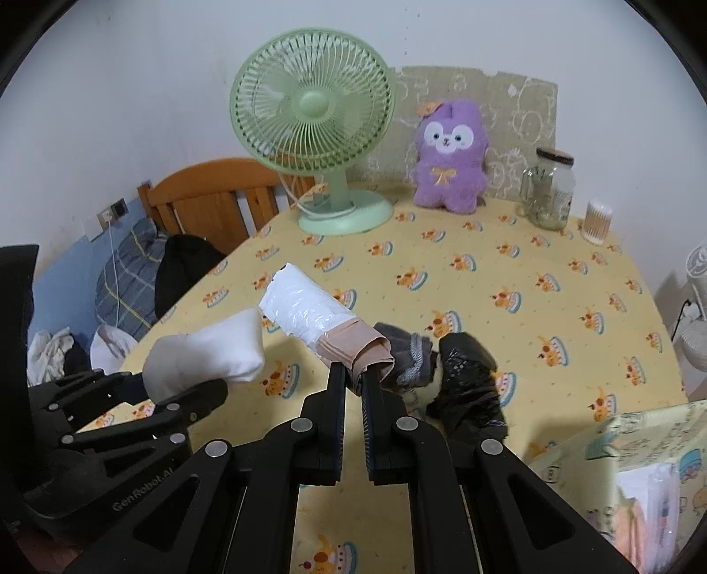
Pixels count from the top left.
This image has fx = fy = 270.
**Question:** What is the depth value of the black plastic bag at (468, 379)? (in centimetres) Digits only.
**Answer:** 17

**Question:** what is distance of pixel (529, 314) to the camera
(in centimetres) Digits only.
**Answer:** 25

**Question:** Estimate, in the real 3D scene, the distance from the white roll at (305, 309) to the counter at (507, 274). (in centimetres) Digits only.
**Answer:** 28

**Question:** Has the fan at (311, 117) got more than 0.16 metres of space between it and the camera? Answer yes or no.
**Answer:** yes

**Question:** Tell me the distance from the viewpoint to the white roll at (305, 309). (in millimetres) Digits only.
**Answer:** 141

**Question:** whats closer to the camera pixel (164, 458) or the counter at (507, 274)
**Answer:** pixel (164, 458)

